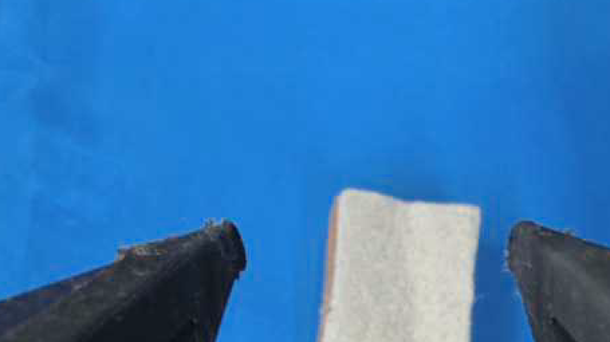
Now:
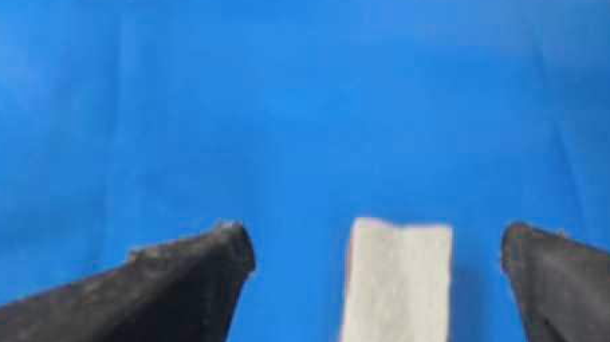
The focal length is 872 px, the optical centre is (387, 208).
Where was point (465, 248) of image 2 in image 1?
[494, 225]
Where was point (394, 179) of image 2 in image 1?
[400, 110]
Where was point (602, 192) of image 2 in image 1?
out of view
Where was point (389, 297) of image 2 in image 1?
[386, 321]
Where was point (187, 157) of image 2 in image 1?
[106, 67]
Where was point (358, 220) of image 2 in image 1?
[347, 197]
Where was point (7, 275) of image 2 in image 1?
out of view
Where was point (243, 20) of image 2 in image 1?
out of view
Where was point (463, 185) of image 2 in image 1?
[495, 123]
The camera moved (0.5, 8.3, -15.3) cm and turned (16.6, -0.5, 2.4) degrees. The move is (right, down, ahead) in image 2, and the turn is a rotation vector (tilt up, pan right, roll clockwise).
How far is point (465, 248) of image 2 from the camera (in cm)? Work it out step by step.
Same point in image 1: (494, 225)
Lens distortion: small
With the camera's turn undone = (494, 225) rotated by (-16.6, 0.5, -2.4) degrees = (513, 482)
Disparity in y = 482 - 248 = 234 px
Pixels from centre = 482 - 208 = 274 px
Depth = (focal length × move down - pixels from centre × move ahead) / disparity = (872 × 8.3 - 274 × (-15.3)) / 234 = (7237.6 - (-4192.2)) / 234 = 11429.8 / 234 = 48.8 cm
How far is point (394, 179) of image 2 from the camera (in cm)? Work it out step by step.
Same point in image 1: (400, 110)
Lens distortion: small
With the camera's turn undone = (400, 110) rotated by (-16.6, 0.5, -2.4) degrees = (409, 364)
Disparity in y = 364 - 179 = 185 px
Pixels from centre = 364 - 208 = 156 px
Depth = (focal length × move down - pixels from centre × move ahead) / disparity = (872 × 8.3 - 156 × (-15.3)) / 185 = (7237.6 - (-2386.8)) / 185 = 9624.4 / 185 = 52.0 cm
